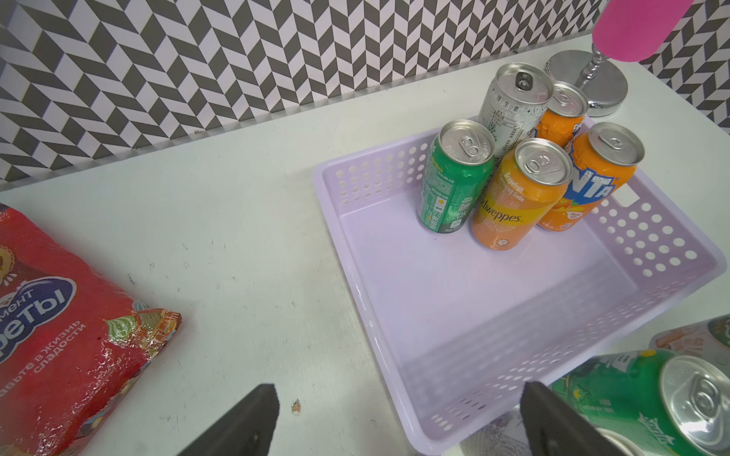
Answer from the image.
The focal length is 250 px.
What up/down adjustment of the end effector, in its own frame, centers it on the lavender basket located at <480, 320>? Move 115mm down.
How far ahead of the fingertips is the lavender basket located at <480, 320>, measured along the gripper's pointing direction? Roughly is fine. 161mm.
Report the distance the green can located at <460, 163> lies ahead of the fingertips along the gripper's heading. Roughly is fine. Approx. 183mm.
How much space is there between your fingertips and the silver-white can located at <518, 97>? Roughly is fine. About 251mm.
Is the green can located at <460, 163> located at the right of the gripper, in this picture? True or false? true
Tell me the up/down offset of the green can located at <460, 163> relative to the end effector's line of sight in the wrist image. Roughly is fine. Should be 43mm up.
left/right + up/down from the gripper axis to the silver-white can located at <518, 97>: You'd move 118mm to the right and 96mm up.
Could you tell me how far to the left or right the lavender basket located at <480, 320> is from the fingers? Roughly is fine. Estimate: 105mm to the right.
